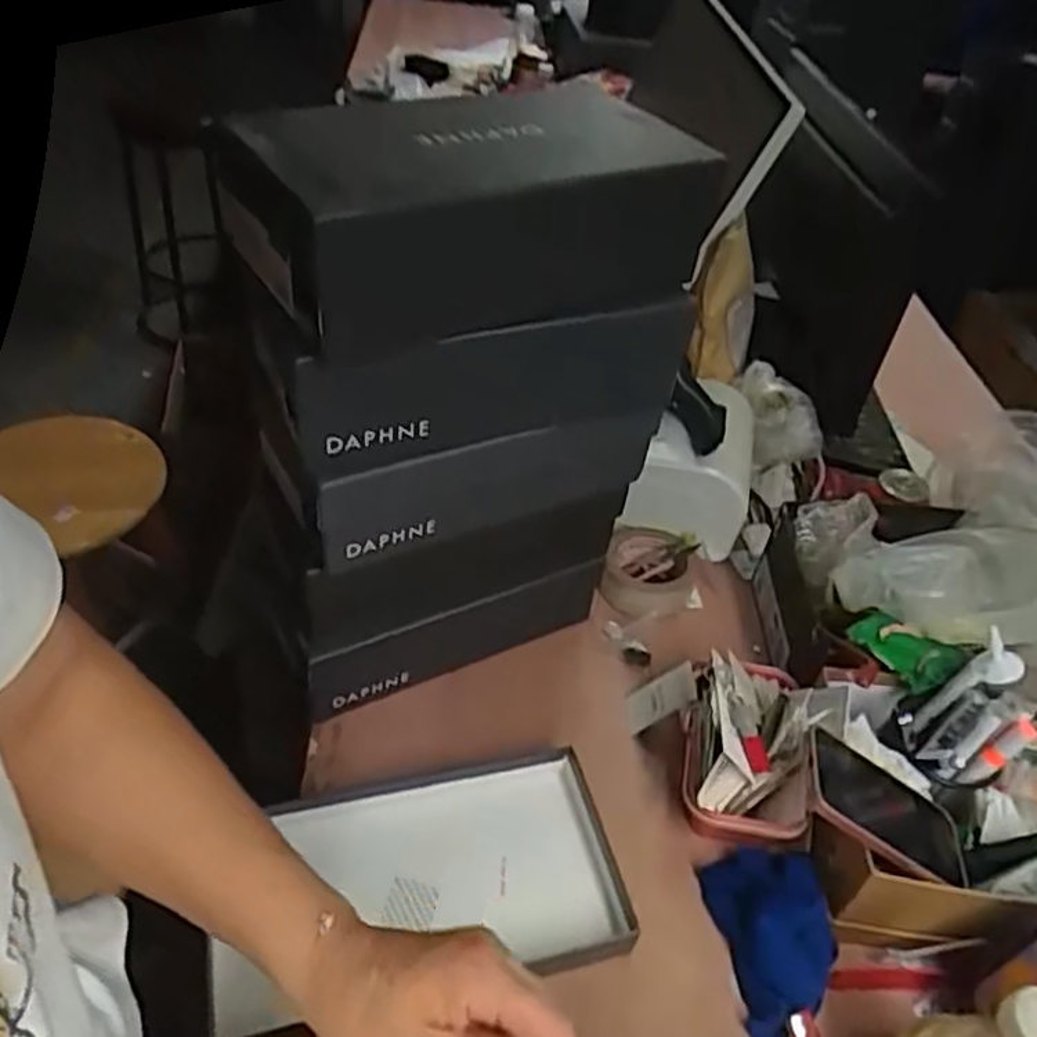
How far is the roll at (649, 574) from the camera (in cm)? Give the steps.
Endpoints: (600, 583), (694, 582)
Real span ≈ 10.1 cm
Apparent span = √((694 - 600)² + (583 - 582)²) = 94 px
Focal length ≈ 860 px
Distance = focal length · real span / apparent span = 860 · 10.1 / 94 = 92.4 cm
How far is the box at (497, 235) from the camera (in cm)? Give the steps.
Endpoints: (227, 228), (722, 180)
Real span ≈ 33.8 cm
Apparent span = √((722 - 227)² + (228 - 180)²) = 497 px
Distance = focal length · real span / apparent span = 860 · 33.8 / 497 = 58.5 cm
